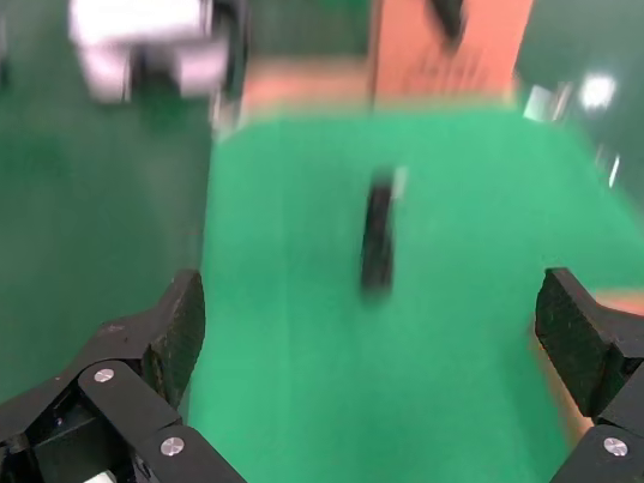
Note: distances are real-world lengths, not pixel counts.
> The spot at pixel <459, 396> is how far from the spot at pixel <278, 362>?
Estimated: 183 mm.
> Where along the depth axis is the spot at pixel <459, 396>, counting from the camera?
About 500 mm from the camera.
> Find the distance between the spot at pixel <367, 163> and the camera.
The spot at pixel <367, 163> sits about 748 mm away.
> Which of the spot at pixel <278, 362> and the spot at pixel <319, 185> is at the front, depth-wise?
The spot at pixel <278, 362> is in front.
